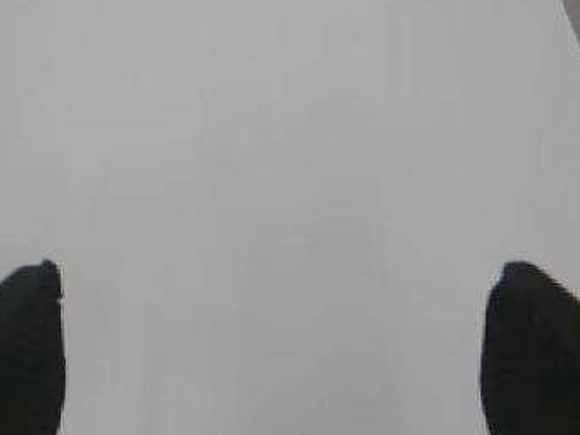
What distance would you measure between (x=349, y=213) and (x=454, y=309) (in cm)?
7.7

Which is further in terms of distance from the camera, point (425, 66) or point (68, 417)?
point (425, 66)

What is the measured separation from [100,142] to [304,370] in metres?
0.191

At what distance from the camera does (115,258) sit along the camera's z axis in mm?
449

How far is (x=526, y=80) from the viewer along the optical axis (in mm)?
515

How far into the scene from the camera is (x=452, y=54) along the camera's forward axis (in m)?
0.531

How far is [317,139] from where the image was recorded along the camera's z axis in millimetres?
493

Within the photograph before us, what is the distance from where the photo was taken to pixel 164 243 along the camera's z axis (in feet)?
1.489

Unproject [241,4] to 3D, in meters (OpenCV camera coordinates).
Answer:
(-0.034, -0.149, 0.566)

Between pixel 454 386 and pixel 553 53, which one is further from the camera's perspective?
pixel 553 53

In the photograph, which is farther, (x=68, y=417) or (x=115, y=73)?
(x=115, y=73)

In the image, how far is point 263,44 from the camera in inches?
21.32

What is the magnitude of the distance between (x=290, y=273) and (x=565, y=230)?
0.149 metres

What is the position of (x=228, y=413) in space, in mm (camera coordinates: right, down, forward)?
(-29, 90, 397)

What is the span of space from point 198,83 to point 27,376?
434 millimetres

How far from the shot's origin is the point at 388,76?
522 mm

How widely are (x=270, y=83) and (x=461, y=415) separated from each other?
234mm

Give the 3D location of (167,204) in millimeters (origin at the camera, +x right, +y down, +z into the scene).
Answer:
(-69, -7, 469)

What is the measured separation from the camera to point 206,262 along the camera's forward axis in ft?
1.463

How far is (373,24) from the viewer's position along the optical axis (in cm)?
55.0

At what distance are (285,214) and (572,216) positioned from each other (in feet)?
0.509
